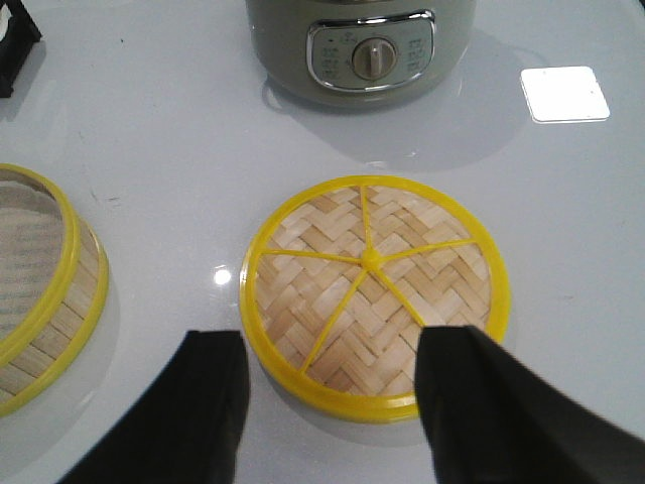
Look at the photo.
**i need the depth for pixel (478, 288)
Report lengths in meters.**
~0.395 m

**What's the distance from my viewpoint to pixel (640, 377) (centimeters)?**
~37.1 cm

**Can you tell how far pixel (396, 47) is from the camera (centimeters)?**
~45.9 cm

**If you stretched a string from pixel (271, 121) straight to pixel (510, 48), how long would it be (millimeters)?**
~297 mm

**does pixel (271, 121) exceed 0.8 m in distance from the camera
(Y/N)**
N

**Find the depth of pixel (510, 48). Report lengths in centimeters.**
~59.2 cm

